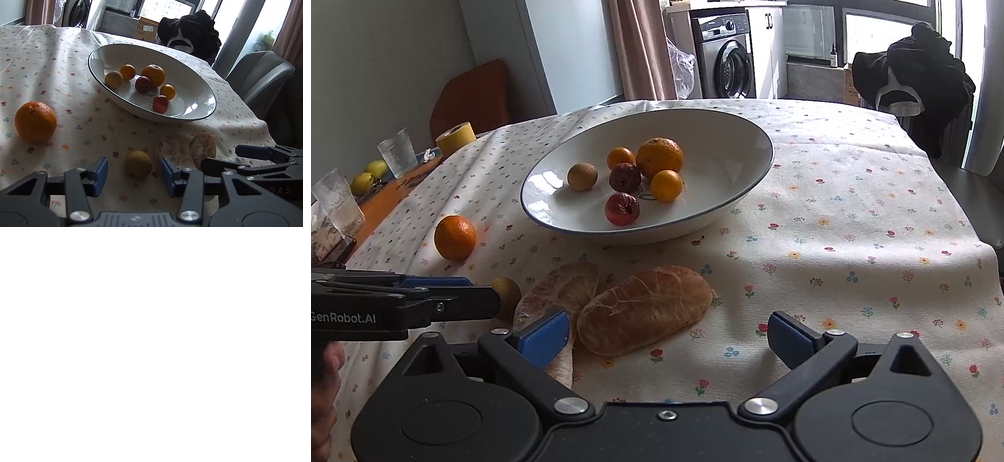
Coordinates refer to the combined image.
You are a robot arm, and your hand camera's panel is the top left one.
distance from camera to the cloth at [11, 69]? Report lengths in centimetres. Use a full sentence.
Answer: Relative to the camera, the cloth at [11, 69] sits at a depth of 24.3 cm.
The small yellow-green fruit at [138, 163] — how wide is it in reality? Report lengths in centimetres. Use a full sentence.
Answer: Edge to edge, the small yellow-green fruit at [138, 163] spans 2.8 cm.
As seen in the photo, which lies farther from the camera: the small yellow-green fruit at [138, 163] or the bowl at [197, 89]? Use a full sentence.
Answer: In this photo, of the small yellow-green fruit at [138, 163] and the bowl at [197, 89], the more distant one is the bowl.
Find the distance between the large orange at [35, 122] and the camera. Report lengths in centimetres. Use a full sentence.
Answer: The large orange at [35, 122] is at a depth of 15.6 cm.
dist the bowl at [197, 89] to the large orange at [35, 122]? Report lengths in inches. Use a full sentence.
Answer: The actual distance between the bowl at [197, 89] and the large orange at [35, 122] is close to 10.5 in.
